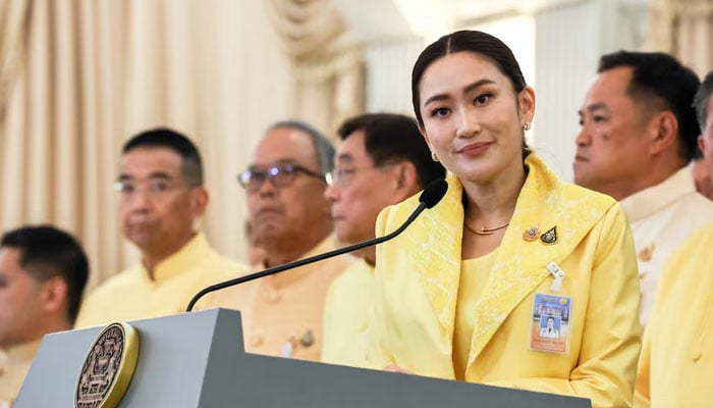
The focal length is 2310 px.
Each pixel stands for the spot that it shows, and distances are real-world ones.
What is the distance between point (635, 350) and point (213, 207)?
907cm

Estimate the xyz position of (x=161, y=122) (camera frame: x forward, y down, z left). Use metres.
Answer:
(12.99, -0.46, 1.10)

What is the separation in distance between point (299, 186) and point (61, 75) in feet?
15.1

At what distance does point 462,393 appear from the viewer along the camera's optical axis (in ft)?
11.3

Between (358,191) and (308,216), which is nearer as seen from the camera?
(358,191)

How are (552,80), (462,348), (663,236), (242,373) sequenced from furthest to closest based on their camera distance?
(552,80), (663,236), (462,348), (242,373)

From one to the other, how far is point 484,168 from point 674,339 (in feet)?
3.99

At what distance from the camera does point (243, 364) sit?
3185 mm

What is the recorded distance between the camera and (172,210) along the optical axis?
353 inches

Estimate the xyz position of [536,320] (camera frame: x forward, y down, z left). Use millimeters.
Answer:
(4168, 211, -325)

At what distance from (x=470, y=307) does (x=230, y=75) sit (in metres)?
9.16

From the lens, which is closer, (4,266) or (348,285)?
(348,285)

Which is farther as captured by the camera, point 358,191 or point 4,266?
point 4,266

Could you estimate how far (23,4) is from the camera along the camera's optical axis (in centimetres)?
1255

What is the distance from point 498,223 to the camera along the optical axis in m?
4.50

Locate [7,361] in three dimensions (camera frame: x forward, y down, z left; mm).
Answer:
(8783, 599, 1328)

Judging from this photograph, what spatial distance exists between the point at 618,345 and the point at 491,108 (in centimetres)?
54

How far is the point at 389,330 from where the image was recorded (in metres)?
4.49

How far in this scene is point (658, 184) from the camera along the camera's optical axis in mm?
6924

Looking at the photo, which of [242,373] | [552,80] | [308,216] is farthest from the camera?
[552,80]

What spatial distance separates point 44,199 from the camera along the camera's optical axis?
12375mm

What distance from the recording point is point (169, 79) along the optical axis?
43.3 ft

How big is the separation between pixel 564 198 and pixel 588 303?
0.91 feet
